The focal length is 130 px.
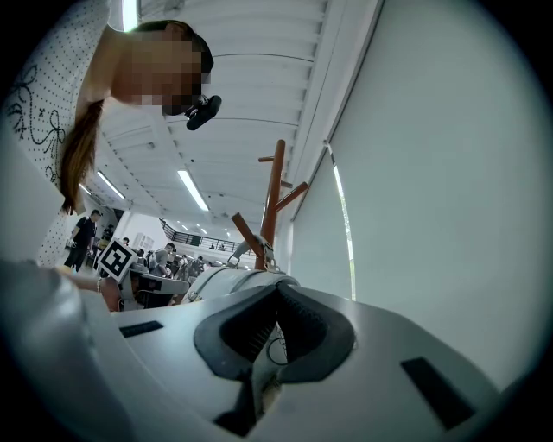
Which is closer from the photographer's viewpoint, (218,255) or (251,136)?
(251,136)

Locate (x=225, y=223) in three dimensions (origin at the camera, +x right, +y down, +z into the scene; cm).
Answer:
(-153.3, 7.2, 368.4)

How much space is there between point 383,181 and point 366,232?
254mm

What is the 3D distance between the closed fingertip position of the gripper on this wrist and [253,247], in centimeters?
11.3

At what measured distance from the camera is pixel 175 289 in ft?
0.65

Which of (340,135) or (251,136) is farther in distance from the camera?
(251,136)

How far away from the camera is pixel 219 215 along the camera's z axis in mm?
3454

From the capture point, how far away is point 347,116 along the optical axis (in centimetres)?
79.9

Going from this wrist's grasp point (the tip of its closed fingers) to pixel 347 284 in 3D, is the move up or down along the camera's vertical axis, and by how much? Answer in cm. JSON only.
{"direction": "down", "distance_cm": 30.1}

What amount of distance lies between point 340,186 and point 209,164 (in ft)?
6.69

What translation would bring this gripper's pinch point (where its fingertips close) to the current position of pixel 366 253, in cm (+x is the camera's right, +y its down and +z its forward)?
(43.3, 10.3, 43.6)

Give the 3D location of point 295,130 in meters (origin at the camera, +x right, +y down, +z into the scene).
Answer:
(0.230, -1.111, 1.418)

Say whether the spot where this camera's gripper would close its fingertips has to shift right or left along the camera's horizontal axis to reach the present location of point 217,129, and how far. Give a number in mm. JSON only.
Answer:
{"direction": "left", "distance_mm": 779}

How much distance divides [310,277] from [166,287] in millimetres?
1242

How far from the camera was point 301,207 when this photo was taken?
2.13 m

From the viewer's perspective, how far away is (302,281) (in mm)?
1423

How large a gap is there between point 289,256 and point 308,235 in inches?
37.43

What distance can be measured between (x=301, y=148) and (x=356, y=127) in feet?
2.71

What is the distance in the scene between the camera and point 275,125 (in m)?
1.38

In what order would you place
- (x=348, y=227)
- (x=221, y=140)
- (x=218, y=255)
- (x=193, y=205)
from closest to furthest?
(x=348, y=227)
(x=221, y=140)
(x=193, y=205)
(x=218, y=255)

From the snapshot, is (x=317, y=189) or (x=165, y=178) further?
(x=165, y=178)

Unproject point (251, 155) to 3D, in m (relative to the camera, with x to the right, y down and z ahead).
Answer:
(-0.388, -0.959, 1.792)

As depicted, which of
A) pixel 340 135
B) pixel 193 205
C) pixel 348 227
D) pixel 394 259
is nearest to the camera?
pixel 394 259

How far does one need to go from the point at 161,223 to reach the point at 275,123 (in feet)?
22.43

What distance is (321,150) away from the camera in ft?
4.21

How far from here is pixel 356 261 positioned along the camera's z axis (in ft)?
1.99

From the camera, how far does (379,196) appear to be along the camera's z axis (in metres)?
0.51
